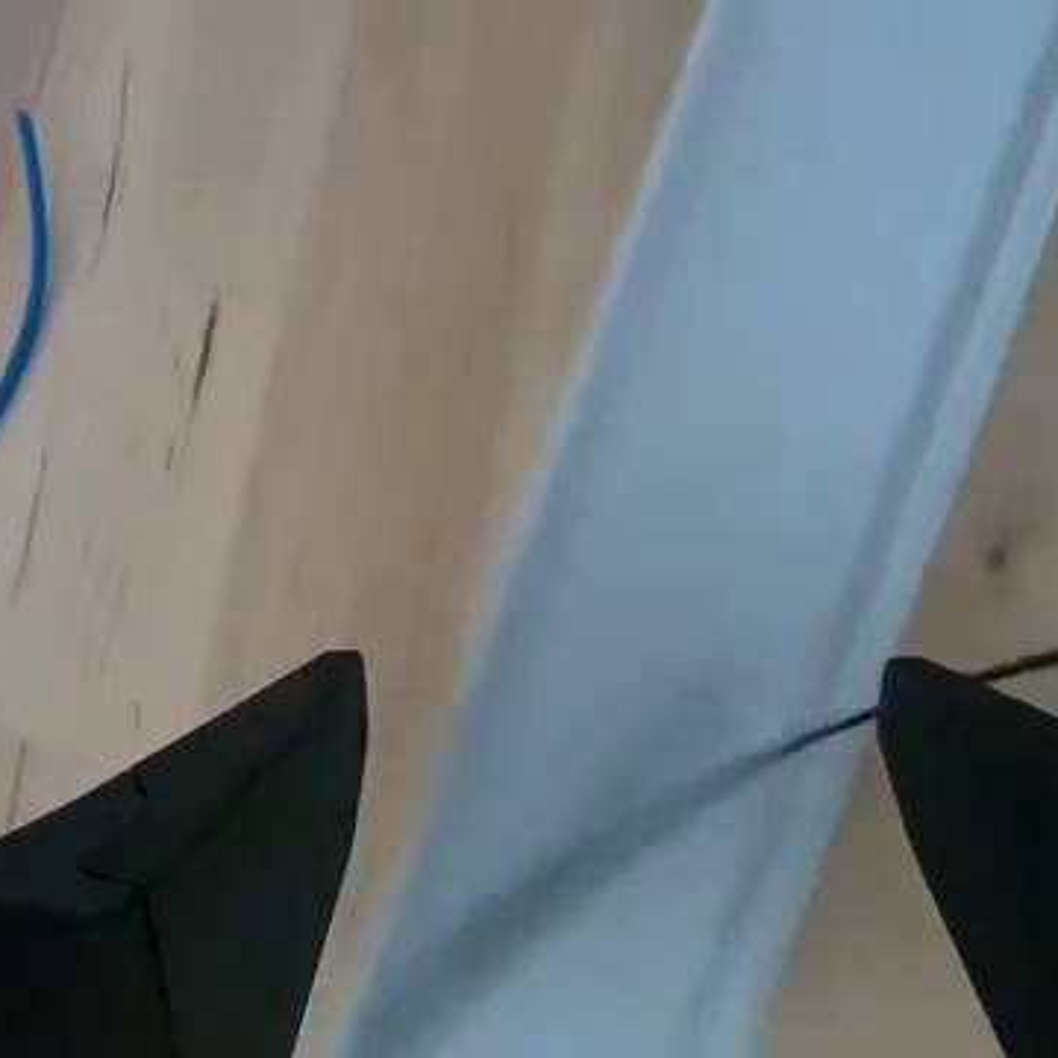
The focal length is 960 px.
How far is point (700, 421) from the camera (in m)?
0.142
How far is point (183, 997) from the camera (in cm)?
6.3
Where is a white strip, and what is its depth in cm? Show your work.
Pixel: (812, 307)
Edges: (553, 461), (915, 591)
Apparent size = sqrt((915 - 553)^2 + (591 - 461)^2) = 385 px
Actual size ≈ 5.6 cm
Depth = focal length * actual size / apparent size = 960 * 5.6 / 385 = 14.0 cm
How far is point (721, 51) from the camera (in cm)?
14.7
